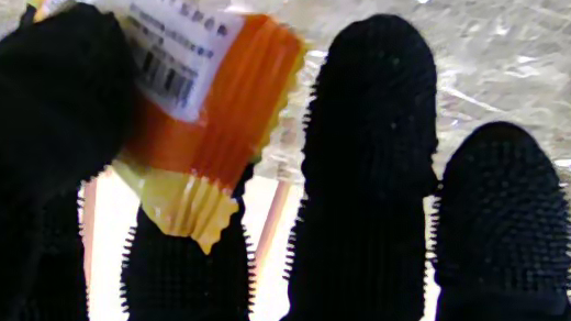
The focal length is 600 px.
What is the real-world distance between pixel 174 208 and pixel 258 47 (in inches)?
1.21

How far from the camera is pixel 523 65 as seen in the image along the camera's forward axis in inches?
10.21

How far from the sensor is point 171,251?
11.7 cm

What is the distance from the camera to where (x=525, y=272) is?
4.17 inches

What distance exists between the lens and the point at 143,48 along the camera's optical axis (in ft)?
0.326

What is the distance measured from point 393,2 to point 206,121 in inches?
5.79

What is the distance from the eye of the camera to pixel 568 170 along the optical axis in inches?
13.94

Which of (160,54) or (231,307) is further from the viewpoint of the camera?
(231,307)

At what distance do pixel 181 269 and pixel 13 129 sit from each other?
5.9 cm

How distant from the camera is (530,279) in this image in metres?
0.106

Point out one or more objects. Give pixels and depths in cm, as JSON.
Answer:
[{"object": "orange candy", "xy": [175, 97], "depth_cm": 9.8}]

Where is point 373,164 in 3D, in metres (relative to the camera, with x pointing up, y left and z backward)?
(-0.001, -0.014, -0.108)

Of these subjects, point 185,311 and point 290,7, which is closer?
point 185,311

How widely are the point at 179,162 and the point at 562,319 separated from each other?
0.067 metres

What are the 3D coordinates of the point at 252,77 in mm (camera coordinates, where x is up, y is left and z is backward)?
(13, 6, -99)

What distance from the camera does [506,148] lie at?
108 mm

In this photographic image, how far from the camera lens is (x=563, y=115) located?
296mm
